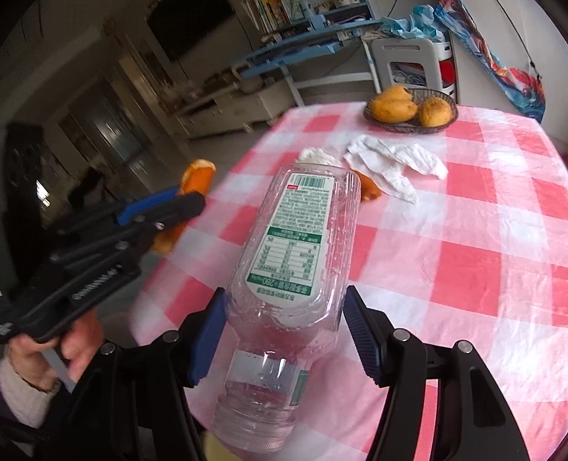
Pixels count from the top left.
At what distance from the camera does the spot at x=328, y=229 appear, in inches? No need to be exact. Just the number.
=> 4
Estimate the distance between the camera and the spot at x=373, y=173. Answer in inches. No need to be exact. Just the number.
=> 9
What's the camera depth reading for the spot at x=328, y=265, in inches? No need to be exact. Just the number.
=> 4
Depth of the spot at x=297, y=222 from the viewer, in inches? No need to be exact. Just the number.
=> 4
